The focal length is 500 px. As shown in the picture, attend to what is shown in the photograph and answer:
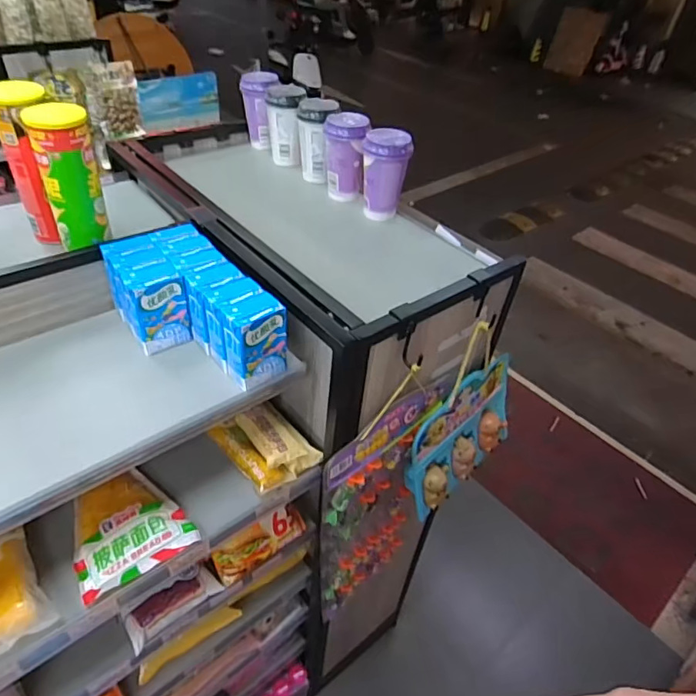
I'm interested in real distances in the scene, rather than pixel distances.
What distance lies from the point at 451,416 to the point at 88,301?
567mm

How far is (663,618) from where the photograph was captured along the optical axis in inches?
86.82

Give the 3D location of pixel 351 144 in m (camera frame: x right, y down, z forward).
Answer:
(0.005, -0.349, 0.861)

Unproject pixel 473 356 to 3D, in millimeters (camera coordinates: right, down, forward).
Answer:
(190, 12, 767)

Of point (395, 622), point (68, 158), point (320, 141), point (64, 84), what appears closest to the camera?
point (68, 158)

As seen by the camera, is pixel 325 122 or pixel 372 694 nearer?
pixel 325 122

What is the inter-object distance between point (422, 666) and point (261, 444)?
1334mm

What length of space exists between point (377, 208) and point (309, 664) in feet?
3.874

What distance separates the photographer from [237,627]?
0.930 metres

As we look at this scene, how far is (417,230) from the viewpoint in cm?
90.0

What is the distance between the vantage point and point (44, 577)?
60.5cm

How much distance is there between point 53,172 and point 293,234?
46.1cm

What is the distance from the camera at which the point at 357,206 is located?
951mm

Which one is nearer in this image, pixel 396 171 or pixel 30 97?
pixel 30 97

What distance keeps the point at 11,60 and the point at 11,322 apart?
1208 mm

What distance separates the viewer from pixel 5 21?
1.434 m

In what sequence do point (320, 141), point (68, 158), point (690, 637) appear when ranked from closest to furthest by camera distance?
point (68, 158) < point (320, 141) < point (690, 637)

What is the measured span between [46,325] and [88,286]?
0.252 feet

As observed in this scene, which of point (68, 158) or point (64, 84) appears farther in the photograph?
point (64, 84)

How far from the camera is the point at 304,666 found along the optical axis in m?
1.337

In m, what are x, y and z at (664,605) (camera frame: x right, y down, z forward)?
(1.397, 1.137, 2.250)

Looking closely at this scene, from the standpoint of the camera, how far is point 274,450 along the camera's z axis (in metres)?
0.712

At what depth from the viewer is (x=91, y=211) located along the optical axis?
0.670 m
